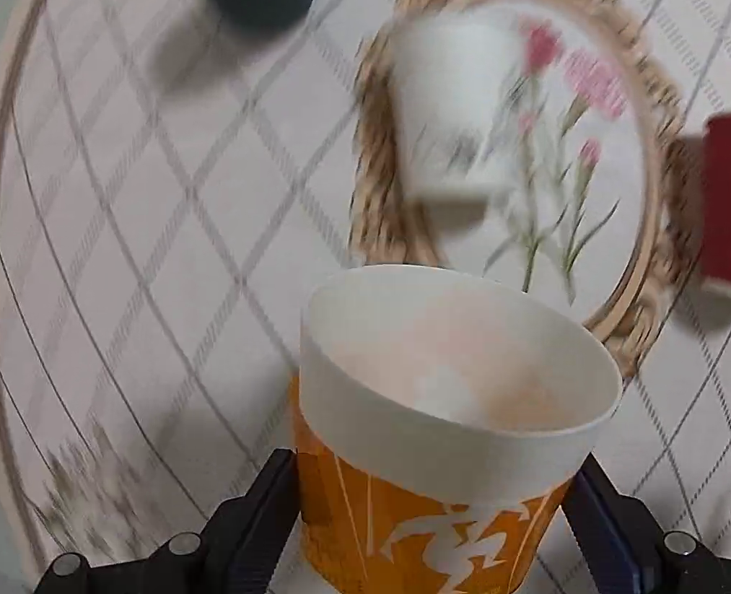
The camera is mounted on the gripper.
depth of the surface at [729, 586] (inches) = 2
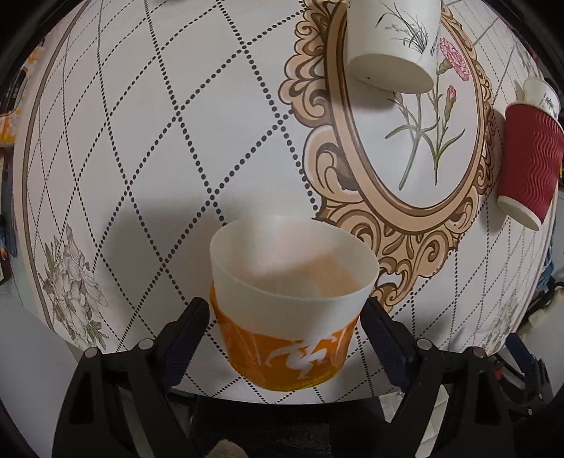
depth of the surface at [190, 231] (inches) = 5
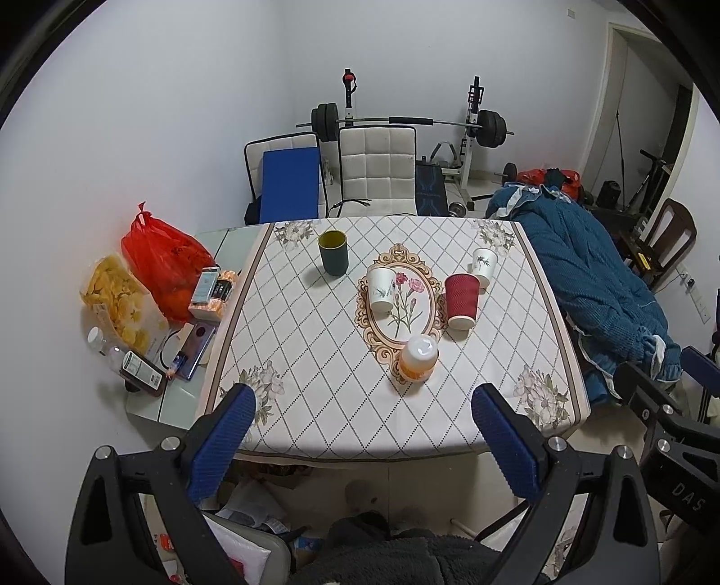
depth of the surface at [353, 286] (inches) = 28
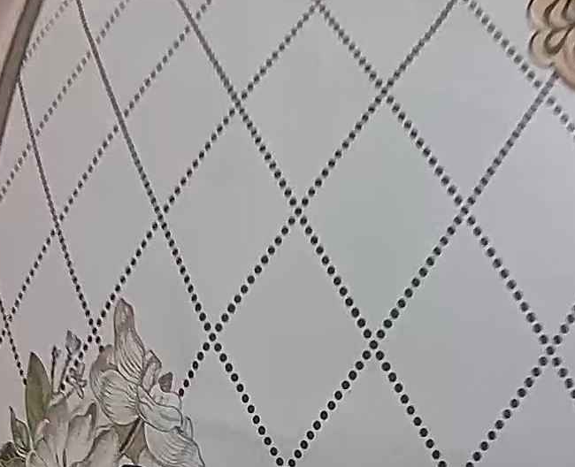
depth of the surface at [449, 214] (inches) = 8
